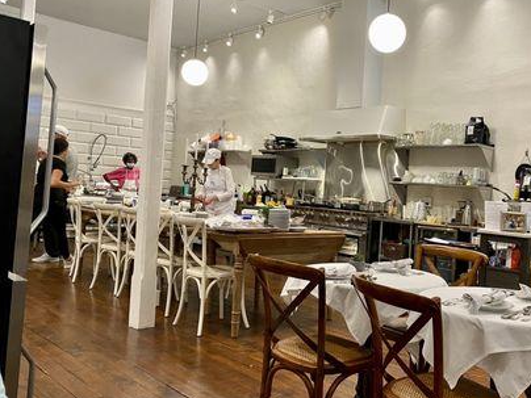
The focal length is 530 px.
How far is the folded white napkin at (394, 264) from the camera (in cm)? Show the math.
Edges: (370, 267), (413, 262)
Real span ≈ 26.3 cm
Span in pixels = √((413 - 370)² + (267 - 262)²) = 43 px
Depth = focal length · real span / span in pixels = 530 · 26.3 / 43 = 324.2 cm
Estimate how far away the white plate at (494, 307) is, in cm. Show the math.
Edges: (479, 309), (513, 306)
Real span ≈ 14.5 cm
Span in pixels = √((513 - 479)² + (309 - 306)²) = 34 px
Depth = focal length · real span / span in pixels = 530 · 14.5 / 34 = 226.0 cm
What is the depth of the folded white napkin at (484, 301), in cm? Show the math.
Edges: (465, 304), (509, 301)
Real span ≈ 19.1 cm
Span in pixels = √((509 - 465)² + (304 - 301)²) = 44 px
Depth = focal length · real span / span in pixels = 530 · 19.1 / 44 = 230.1 cm
